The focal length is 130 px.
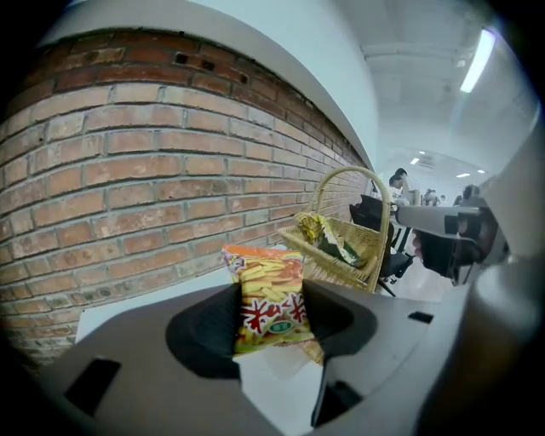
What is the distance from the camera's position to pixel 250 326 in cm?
7.2

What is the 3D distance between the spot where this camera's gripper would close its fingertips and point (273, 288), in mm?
30

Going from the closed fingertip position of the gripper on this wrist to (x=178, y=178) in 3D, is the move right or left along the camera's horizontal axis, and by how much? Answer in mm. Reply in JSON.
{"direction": "left", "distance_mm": 234}

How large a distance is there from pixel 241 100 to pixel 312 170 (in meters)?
0.48

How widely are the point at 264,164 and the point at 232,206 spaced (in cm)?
18.5

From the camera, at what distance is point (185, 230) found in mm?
308

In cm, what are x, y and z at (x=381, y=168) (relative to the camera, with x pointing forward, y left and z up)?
(214.6, -233.9, 109.2)

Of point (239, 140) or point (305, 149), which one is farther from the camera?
point (305, 149)

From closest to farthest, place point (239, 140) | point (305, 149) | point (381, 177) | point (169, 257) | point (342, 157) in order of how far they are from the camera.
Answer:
point (169, 257)
point (239, 140)
point (305, 149)
point (342, 157)
point (381, 177)

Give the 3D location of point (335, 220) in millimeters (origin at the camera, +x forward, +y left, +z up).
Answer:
(329, -173, -5)

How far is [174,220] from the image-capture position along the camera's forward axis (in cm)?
28.2

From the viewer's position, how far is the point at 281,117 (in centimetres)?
41.8

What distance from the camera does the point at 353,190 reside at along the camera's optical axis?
1460 mm

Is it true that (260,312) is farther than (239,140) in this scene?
No

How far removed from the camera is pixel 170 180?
254 mm

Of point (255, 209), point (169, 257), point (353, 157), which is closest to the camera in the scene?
point (169, 257)

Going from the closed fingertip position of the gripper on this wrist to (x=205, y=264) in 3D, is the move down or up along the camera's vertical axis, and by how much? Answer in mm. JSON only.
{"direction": "down", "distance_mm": 93}

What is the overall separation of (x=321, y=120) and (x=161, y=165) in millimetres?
786

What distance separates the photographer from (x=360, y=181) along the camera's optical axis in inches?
66.16

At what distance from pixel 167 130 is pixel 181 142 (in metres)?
0.04

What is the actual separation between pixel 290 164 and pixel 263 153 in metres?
0.16

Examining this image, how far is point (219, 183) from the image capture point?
0.34 metres

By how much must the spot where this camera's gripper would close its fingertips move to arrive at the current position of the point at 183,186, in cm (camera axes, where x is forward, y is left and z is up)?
(16.9, 22.7, 13.4)

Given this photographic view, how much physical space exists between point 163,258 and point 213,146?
33.2cm

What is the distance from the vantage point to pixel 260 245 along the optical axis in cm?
53.0

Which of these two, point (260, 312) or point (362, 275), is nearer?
point (260, 312)

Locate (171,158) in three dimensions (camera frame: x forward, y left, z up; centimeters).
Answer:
(24.0, 23.4, 14.2)
